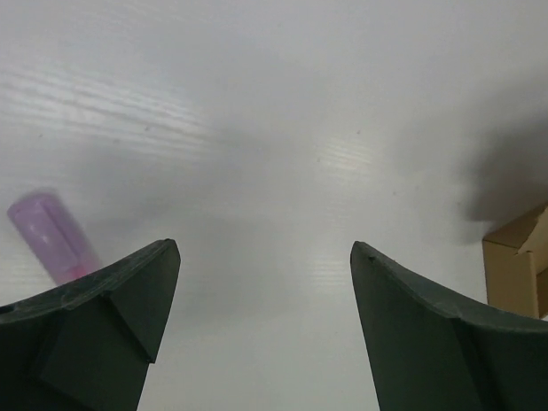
How far away from the viewer does the point at (205,19) sit? Use a full sentence. The distance from the camera to the point at (205,19) is 22.8 centimetres.
Is it the case that the point at (145,250) is closer to the camera than the point at (479,374)? no
Depth-wise, the point at (219,354) or the point at (77,164): which comes first? Use a full sentence. In the depth comparison of the point at (219,354) and the point at (77,164), the closer one is the point at (77,164).
How distant is the point at (205,19) from the point at (77,164)? Use a full sentence. The distance separating the point at (77,164) and the point at (205,19) is roughly 12.3 centimetres.
Find the real distance, not the image one, between the point at (219,354) and the point at (407,160). Use a full sentence. The estimated distance from the point at (407,160) to the point at (219,354) is 23.4 centimetres.
